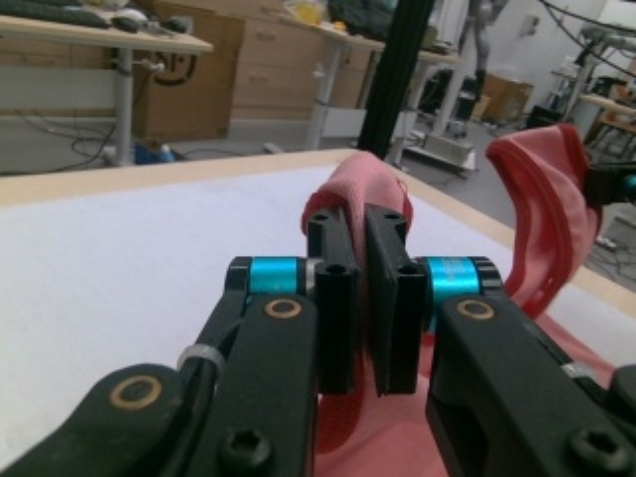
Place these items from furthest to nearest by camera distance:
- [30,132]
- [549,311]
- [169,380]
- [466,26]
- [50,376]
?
[466,26], [30,132], [549,311], [50,376], [169,380]

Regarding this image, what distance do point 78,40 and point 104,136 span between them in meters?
1.062

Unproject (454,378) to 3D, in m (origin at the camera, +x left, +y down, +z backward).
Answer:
(-0.021, 0.022, -0.068)

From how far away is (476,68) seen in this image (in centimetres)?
317.0

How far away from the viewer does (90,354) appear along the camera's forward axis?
224mm

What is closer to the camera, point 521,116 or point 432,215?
point 432,215

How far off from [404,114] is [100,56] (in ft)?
5.135

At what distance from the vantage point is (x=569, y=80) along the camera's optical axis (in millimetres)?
4429

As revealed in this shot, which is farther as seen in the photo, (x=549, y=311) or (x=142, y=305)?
(x=549, y=311)

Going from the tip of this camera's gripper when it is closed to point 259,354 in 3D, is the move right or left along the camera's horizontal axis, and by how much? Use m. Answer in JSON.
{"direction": "left", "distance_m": 0.017}

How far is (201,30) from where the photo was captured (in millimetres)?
2161

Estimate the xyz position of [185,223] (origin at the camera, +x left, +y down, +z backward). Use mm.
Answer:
(110, -12, -357)

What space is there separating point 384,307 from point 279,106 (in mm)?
3210

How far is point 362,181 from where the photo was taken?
0.363ft

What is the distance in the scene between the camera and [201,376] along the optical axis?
0.064m

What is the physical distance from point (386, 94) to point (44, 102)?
1216 mm

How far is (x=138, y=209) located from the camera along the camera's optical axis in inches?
14.17

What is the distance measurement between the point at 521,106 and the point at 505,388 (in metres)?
5.221

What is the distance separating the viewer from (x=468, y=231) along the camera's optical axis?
0.487 m

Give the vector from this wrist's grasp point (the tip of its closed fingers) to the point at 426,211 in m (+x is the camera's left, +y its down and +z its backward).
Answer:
(-0.118, -0.039, -0.394)

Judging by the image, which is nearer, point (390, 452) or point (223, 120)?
point (390, 452)

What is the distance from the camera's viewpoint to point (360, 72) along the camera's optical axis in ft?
9.987

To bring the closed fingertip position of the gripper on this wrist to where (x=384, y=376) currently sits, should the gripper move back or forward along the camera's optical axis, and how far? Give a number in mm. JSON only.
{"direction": "back", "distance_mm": 28}

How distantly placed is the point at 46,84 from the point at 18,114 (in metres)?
0.774

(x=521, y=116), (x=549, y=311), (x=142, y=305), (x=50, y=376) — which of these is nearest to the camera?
(x=50, y=376)

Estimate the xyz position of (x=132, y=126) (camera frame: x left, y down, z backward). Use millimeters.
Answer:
(960, -580, -2213)

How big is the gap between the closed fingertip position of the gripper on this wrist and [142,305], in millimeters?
193
